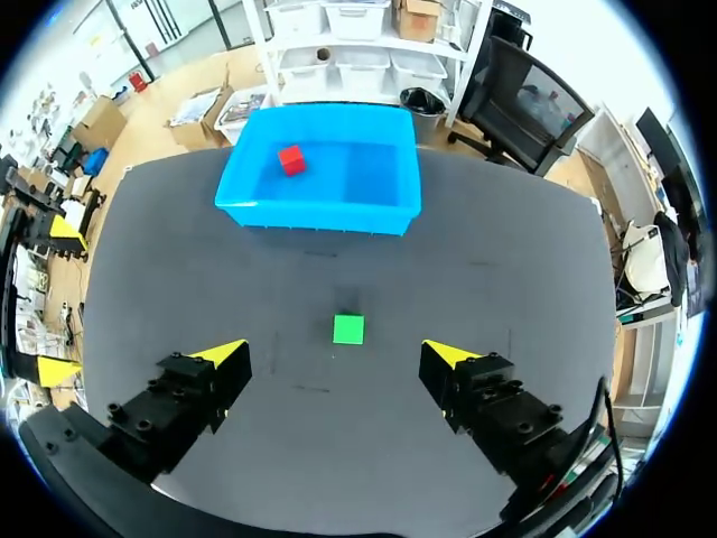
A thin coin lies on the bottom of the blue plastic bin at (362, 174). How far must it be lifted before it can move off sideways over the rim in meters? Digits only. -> 0.07
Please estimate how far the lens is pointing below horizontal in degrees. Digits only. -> 76
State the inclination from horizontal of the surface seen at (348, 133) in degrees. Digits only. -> 84
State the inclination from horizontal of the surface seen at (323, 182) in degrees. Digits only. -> 1
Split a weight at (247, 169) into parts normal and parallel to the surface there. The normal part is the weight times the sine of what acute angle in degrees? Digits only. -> 4
